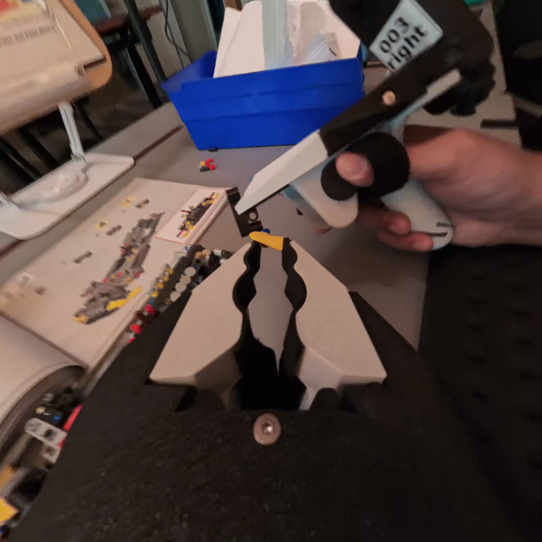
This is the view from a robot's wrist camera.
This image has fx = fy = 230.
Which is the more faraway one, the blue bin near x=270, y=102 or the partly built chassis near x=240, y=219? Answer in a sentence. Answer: The blue bin is more distant.
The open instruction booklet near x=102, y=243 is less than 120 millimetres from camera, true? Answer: no
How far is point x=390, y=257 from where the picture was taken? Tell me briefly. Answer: Depth: 216 millimetres.
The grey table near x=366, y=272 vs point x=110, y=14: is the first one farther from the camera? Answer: no
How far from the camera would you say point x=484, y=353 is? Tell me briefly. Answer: Somewhere near 141 millimetres.
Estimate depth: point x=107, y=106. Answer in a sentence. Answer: That's 3140 millimetres.
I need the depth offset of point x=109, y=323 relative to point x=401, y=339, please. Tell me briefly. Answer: 138 millimetres, approximately.
